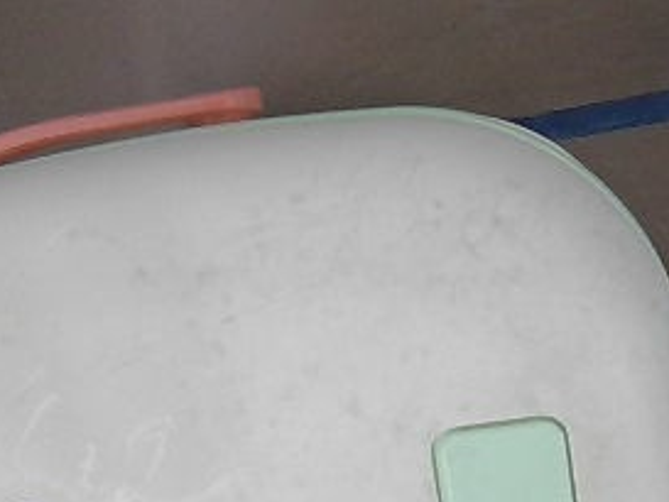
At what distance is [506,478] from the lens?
0.212 metres

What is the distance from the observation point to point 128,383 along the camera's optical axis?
0.737 feet

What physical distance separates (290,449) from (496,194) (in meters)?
0.063

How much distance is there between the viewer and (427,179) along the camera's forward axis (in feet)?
0.702

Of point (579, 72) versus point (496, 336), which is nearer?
point (496, 336)

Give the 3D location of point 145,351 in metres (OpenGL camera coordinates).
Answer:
(-0.036, -0.019, -0.223)

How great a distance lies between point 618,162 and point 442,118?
16.8 centimetres

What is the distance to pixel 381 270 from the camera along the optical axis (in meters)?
0.213

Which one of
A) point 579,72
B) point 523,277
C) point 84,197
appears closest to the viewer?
point 523,277

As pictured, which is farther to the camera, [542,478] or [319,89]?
[319,89]

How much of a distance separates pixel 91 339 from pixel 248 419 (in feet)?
0.111

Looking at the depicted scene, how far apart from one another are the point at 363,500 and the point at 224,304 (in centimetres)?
4.6

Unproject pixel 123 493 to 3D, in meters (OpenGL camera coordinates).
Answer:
(-0.041, -0.048, -0.227)

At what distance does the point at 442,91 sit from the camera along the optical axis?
387 mm

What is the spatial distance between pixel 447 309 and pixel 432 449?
27mm

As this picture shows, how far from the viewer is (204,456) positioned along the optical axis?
0.223 m

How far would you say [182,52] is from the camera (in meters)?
0.403

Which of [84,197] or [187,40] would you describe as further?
[187,40]

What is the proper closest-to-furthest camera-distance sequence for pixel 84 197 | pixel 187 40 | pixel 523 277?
pixel 523 277 → pixel 84 197 → pixel 187 40

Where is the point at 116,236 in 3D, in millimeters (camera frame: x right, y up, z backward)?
(-41, 2, -226)

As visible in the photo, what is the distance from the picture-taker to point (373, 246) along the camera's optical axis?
21.3 centimetres

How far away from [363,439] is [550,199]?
5.8 centimetres

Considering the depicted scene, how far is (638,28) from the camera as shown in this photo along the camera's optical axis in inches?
14.61
